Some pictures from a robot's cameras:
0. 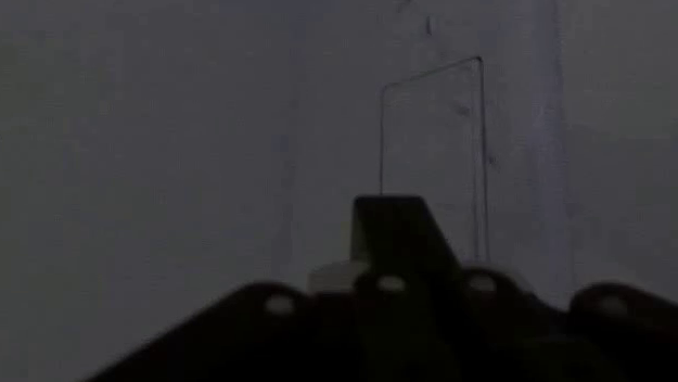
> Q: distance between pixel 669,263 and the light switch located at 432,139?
About 7 cm
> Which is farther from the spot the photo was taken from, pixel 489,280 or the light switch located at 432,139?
The light switch located at 432,139
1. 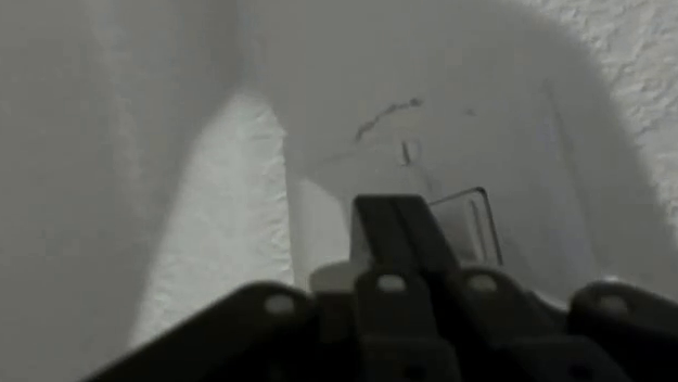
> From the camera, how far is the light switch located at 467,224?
About 19 cm
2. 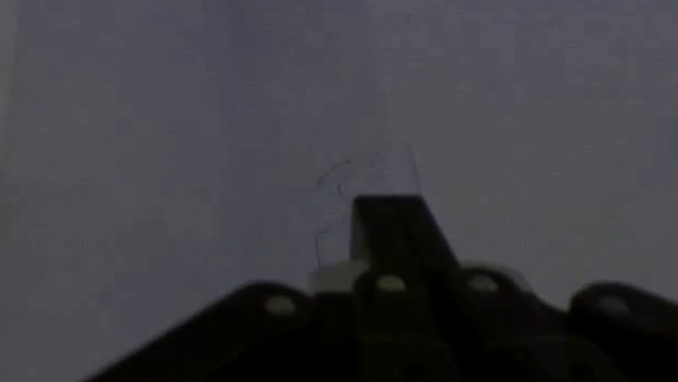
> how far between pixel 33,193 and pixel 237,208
About 11 cm
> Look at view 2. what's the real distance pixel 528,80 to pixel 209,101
About 16 cm
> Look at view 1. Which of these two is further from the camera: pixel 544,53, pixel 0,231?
Pixel 544,53
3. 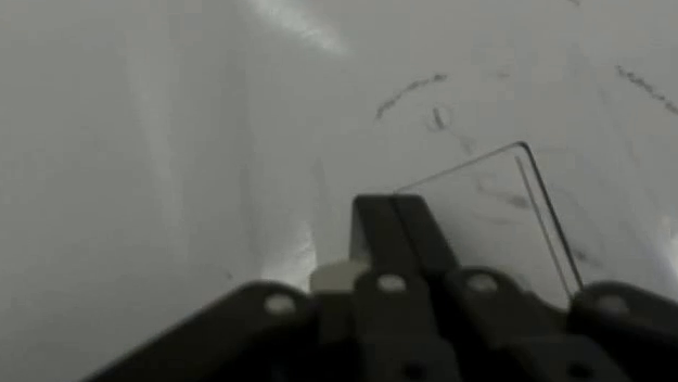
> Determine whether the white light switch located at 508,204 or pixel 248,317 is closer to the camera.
Pixel 248,317
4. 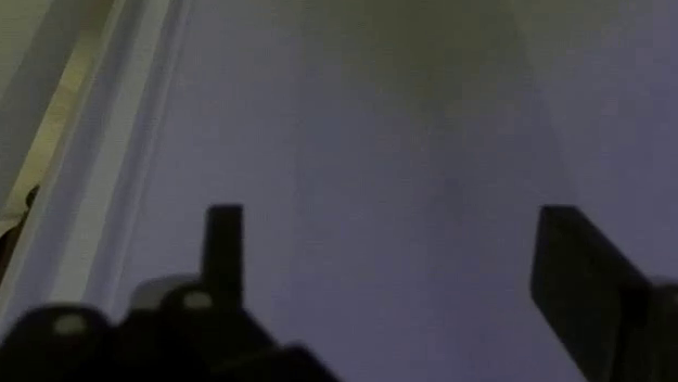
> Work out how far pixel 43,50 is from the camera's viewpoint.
About 53 cm
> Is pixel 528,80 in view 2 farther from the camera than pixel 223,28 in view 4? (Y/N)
N
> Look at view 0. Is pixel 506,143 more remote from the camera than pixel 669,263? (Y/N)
Y
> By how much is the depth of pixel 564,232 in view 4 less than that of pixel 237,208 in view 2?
22 cm
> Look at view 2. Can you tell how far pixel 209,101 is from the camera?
About 40 cm
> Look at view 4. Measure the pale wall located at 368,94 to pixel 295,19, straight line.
About 7 cm
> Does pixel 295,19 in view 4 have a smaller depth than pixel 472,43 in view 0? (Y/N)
N
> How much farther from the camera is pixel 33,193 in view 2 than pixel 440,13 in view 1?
7 cm
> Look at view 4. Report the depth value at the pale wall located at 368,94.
About 54 cm
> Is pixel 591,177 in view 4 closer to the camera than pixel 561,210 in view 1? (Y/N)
N
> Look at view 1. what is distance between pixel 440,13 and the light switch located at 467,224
About 6 cm
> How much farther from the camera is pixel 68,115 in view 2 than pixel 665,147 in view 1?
14 cm
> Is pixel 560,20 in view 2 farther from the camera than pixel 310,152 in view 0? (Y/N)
Y
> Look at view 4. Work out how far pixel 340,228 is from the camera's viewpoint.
About 41 cm
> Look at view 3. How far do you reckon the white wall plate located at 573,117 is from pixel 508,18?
About 4 cm
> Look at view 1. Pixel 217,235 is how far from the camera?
About 21 cm
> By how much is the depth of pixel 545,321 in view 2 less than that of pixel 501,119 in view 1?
7 cm
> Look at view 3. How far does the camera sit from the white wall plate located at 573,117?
About 18 cm
